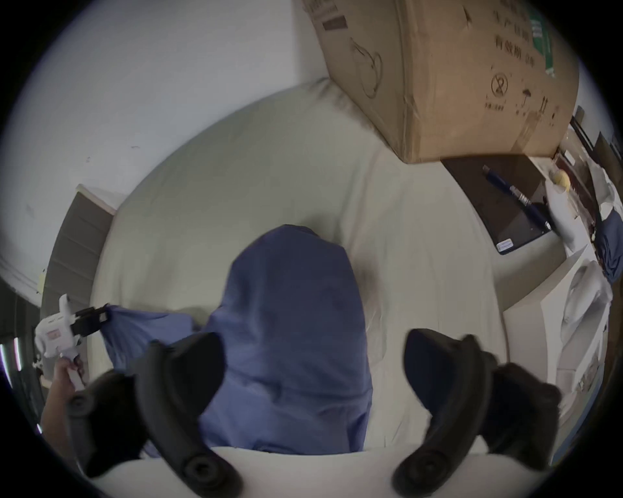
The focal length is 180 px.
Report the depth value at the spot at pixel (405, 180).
roughly 9 in
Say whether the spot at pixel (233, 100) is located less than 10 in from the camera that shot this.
no
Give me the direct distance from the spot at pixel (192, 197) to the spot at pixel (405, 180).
roughly 16 in
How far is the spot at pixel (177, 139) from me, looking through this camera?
roughly 23 in
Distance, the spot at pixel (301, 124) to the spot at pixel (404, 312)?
roughly 15 in
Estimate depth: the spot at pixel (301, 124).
roughly 13 in
